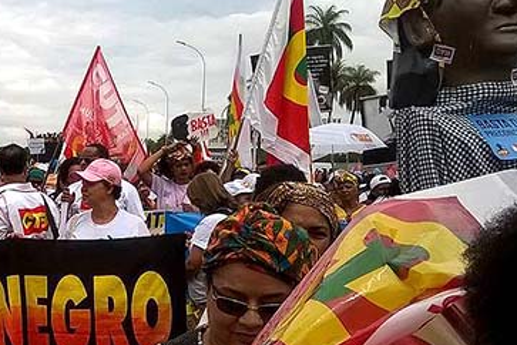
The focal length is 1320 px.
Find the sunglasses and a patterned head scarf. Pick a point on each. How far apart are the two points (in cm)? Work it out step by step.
Sunglasses: pixel (244, 307), depth ≈ 306.4 cm
Patterned head scarf: pixel (261, 244), depth ≈ 304.3 cm
Gap in the image plane ≈ 15.1 cm
Depth gap = 306.4 - 304.3 = 2.1 cm
Distance = sqrt(gap in the image plane^2 + depth gap^2) = sqrt(15.1^2 + 2.1^2) = 15.2 cm
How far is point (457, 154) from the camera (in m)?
3.275
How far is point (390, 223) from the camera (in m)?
2.388
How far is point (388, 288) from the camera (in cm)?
230.6
